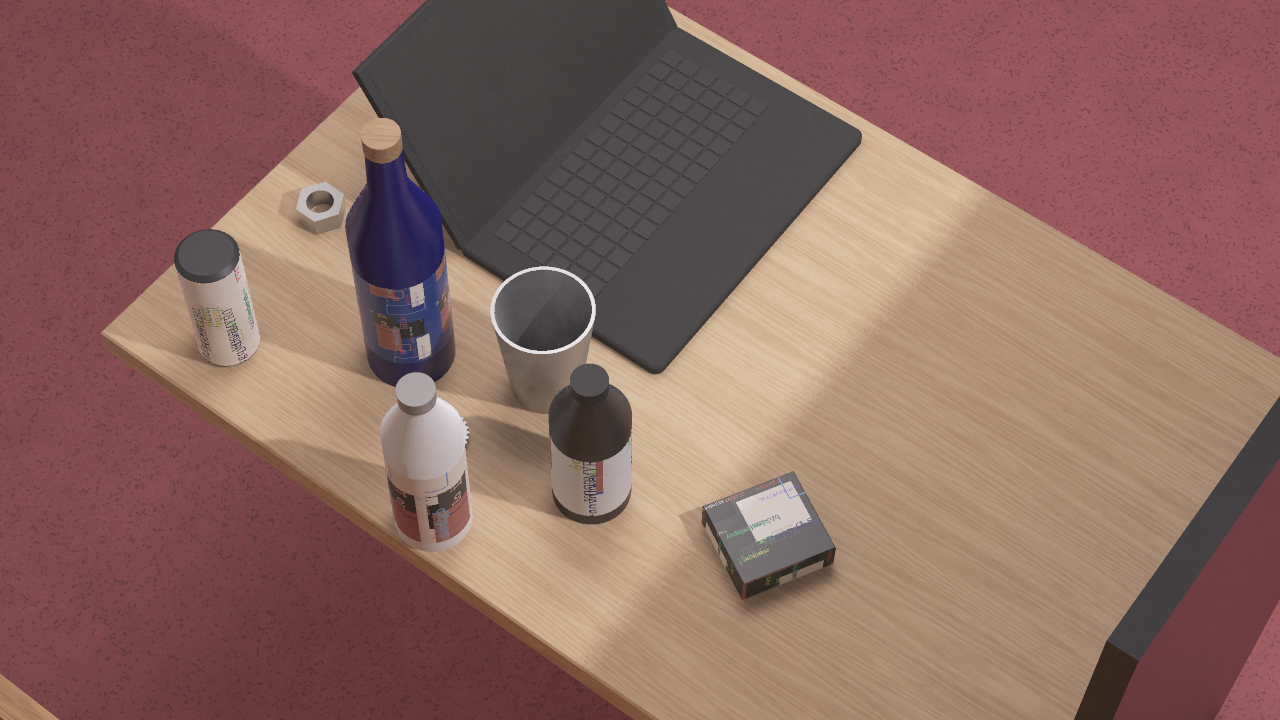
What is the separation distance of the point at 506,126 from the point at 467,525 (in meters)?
0.38

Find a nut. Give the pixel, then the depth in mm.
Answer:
[317,198], 2050 mm

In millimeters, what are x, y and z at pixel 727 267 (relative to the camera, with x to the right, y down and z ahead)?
(76, -81, 2010)

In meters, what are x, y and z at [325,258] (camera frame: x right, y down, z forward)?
(-0.276, -0.089, 2.027)

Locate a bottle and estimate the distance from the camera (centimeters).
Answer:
[426, 466], 175.5 centimeters

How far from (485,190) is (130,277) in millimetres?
897

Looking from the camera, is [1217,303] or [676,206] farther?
[1217,303]

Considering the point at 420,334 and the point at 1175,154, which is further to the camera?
the point at 1175,154

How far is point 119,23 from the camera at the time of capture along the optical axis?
2996mm

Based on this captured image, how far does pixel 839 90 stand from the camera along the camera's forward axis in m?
2.95

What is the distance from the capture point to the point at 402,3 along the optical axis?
9.901ft

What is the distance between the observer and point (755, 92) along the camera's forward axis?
2.12m

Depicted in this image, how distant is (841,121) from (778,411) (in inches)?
12.14

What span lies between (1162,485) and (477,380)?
579 mm

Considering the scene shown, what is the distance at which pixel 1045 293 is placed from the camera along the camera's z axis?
2.01 metres

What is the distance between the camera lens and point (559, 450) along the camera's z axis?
1.81 m

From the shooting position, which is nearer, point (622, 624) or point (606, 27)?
point (622, 624)

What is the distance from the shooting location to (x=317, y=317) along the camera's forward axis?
1.99 meters

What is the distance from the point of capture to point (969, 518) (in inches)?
74.51
